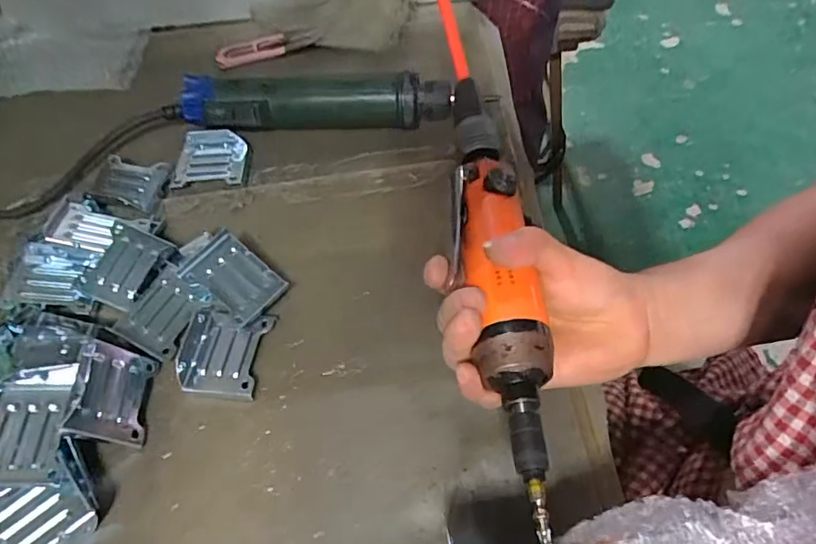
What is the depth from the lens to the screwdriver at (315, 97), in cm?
43.5
